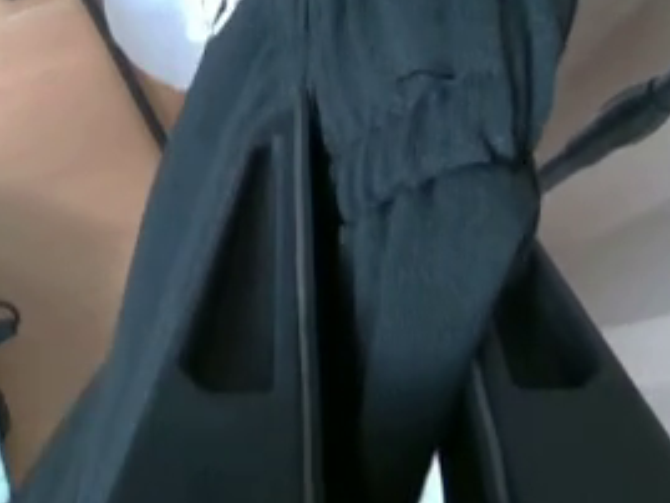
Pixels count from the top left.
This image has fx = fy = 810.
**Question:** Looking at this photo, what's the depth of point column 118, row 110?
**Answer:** 130.5 centimetres.

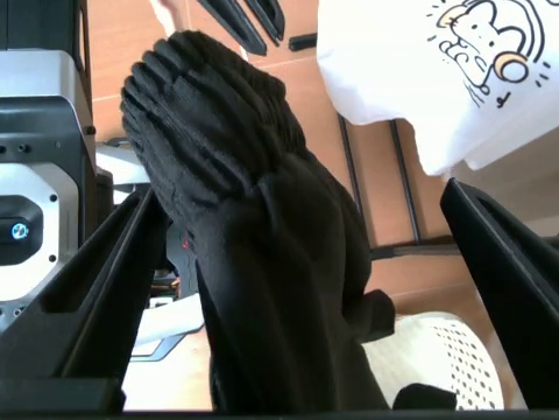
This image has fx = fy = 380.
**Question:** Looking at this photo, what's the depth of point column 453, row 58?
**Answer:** 61.9 centimetres.

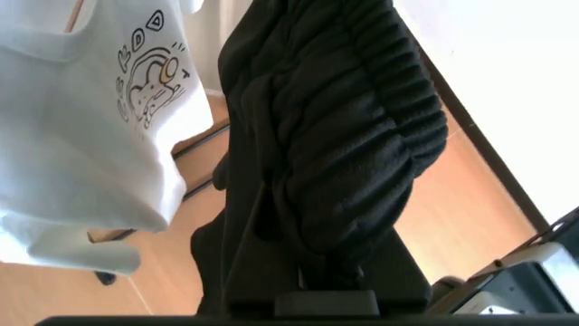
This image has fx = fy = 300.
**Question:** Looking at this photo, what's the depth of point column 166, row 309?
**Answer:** 108.7 centimetres.

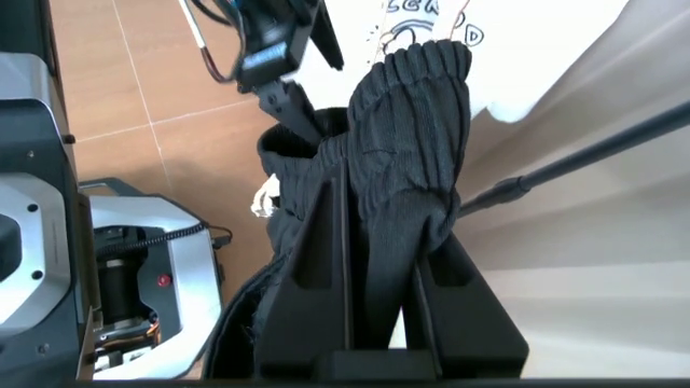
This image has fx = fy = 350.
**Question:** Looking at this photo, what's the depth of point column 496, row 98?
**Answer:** 65.1 centimetres.

